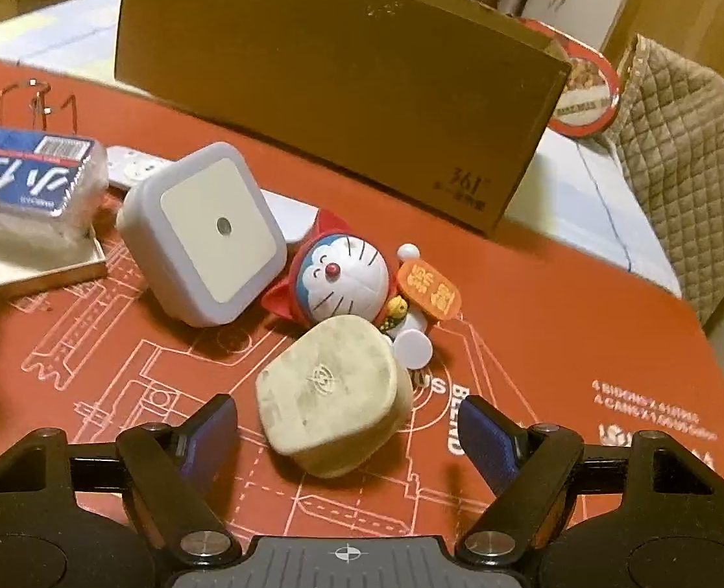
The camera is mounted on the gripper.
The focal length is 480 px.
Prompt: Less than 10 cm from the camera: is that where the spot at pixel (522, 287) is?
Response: no

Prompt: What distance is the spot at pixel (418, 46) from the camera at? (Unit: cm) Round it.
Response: Its depth is about 26 cm.

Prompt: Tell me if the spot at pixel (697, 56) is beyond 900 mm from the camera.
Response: no

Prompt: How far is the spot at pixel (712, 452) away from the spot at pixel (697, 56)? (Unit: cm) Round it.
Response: 68 cm or so.

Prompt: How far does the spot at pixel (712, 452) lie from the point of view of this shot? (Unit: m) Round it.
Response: It's about 0.23 m away.

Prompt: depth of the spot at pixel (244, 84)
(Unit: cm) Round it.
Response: Around 31 cm.

